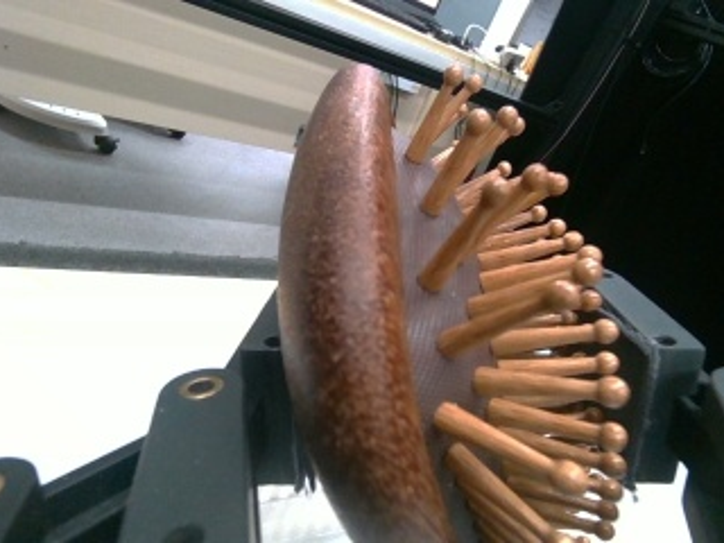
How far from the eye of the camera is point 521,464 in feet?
0.24

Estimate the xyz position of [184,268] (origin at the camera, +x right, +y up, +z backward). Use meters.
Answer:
(-0.465, 0.009, -1.321)

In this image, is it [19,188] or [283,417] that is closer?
[283,417]

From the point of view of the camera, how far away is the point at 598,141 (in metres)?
1.26

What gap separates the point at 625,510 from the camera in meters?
0.31

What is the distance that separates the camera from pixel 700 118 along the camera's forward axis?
1144 mm

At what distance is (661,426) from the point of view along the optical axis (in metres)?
0.08

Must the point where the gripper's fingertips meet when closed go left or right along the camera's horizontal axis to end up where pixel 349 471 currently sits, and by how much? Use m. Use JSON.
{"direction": "left", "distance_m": 0.019}

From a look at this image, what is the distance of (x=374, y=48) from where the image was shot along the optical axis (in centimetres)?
97.4

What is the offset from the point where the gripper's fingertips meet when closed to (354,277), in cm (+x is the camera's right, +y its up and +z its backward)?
(-1.9, 0.6, 5.3)

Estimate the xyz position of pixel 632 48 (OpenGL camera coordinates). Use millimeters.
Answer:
(663, 547, -1150)

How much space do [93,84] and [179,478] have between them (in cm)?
127.6

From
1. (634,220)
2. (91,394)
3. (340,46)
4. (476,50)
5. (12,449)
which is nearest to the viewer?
(12,449)

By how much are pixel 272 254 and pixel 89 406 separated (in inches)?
51.41

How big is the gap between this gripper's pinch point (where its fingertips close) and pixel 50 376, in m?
0.22

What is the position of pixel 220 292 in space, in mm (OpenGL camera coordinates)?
(-101, -15, -360)

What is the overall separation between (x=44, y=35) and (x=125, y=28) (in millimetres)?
151

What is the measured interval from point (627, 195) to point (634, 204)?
3.3 cm

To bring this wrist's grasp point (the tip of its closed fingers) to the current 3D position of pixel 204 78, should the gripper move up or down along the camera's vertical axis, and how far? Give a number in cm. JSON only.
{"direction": "up", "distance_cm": 46.6}

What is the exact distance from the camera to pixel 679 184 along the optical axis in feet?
3.89

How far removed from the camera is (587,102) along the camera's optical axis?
1.19 m

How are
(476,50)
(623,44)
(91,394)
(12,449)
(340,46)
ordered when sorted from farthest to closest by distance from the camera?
(476,50), (623,44), (340,46), (91,394), (12,449)

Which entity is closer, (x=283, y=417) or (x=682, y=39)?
(x=283, y=417)

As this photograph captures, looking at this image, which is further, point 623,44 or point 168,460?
point 623,44

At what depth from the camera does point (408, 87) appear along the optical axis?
1.36m

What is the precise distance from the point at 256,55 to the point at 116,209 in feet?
1.97

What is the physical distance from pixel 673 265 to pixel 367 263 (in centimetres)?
138.5
